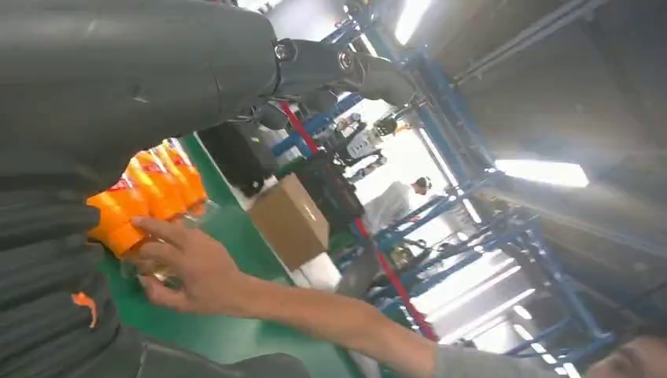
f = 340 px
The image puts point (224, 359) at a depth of 45 cm.
